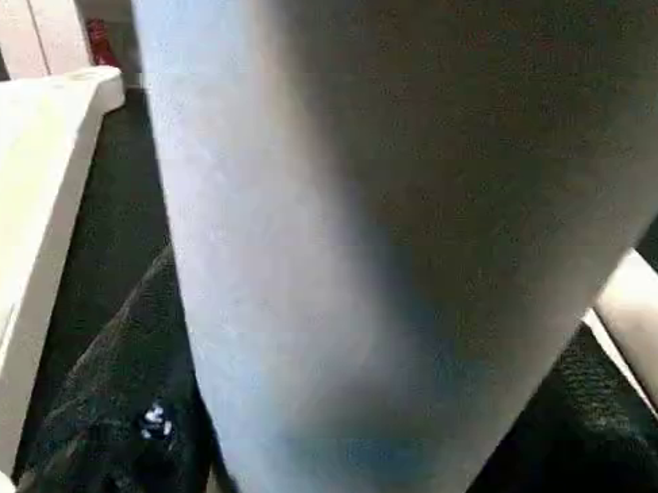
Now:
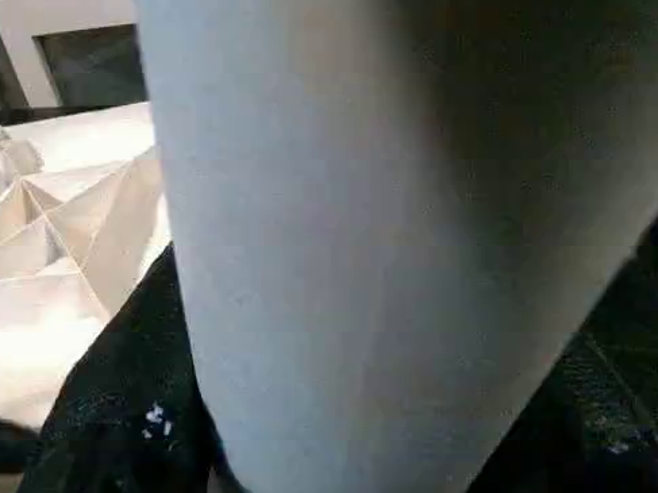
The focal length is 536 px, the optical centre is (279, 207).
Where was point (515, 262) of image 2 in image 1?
on the gripper
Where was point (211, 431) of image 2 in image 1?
on the gripper
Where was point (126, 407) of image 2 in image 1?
on the gripper
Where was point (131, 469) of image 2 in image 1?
on the gripper
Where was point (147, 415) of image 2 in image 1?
on the gripper
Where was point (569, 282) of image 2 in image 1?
on the gripper
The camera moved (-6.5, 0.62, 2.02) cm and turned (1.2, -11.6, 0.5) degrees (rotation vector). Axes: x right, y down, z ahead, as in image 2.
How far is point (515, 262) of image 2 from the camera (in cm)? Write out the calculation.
Match in image 1: it moves with the camera, so can't triangulate
Depth ≈ 4.7 cm
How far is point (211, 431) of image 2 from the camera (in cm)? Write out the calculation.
Match in image 1: it moves with the camera, so can't triangulate
Depth ≈ 8.0 cm
